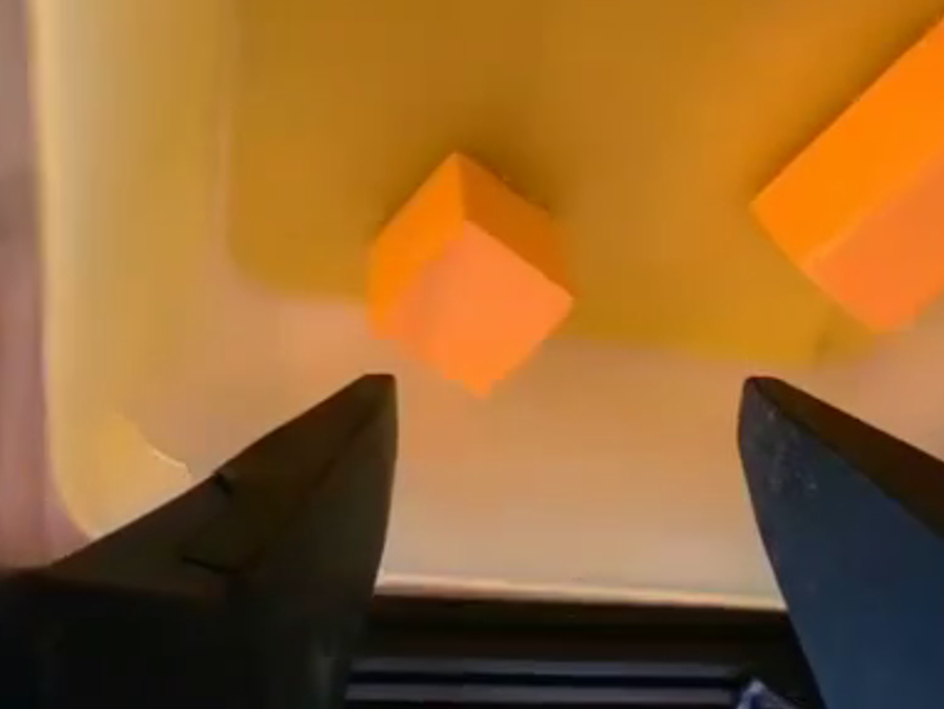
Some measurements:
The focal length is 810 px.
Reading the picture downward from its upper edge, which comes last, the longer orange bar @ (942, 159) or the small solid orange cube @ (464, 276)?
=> the small solid orange cube
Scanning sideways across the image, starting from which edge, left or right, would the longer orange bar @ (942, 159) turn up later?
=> left
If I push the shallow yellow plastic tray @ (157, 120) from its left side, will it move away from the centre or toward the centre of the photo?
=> toward the centre
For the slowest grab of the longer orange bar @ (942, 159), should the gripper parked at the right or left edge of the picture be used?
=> left
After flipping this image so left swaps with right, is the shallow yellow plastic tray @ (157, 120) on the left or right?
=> right
